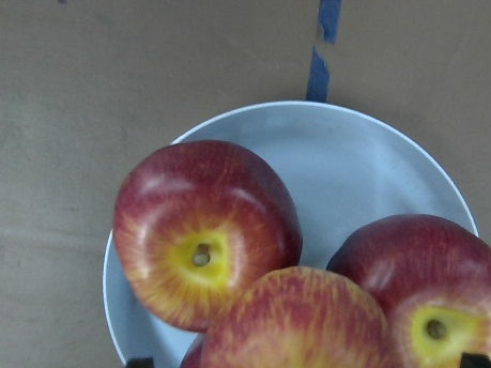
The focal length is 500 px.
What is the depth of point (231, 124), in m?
0.23
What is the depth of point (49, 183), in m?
0.25
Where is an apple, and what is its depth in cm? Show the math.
Position in the image: (206, 220)
Endpoints: (127, 278), (274, 171)
Size in the image = √((274 − 127)² + (278 − 171)²) = 182 px
Actual size ≈ 7.0 cm
Depth = focal length × actual size ÷ size in the image = 500 × 7.0 ÷ 182 = 19.2 cm
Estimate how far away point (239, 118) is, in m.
0.22
